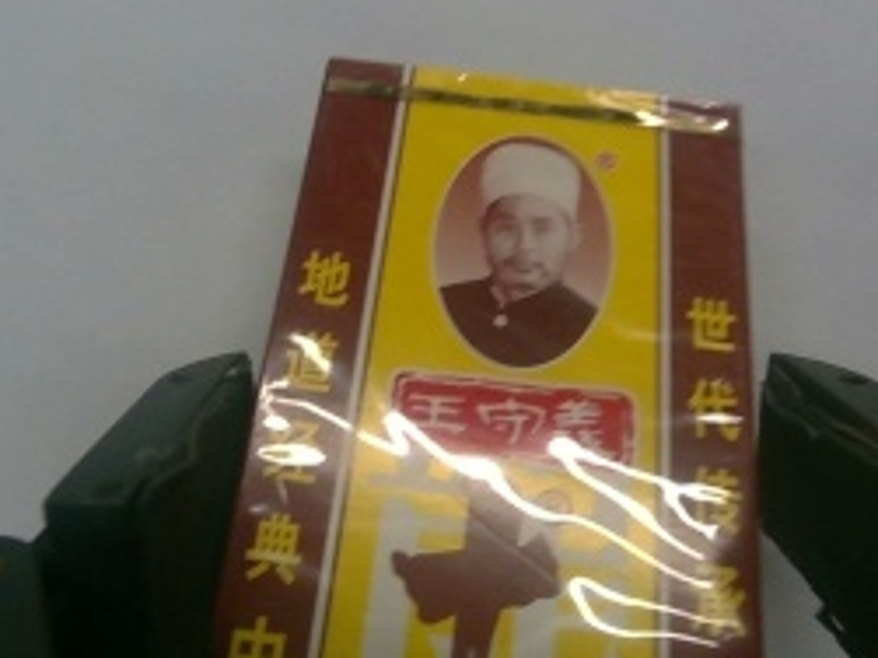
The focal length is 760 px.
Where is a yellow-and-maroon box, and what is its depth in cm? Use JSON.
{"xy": [487, 617], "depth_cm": 7.4}
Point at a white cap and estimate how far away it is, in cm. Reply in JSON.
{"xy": [526, 169], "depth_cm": 9.2}
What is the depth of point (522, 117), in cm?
9.4
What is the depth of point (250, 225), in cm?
12.4
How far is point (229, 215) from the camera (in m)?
0.125
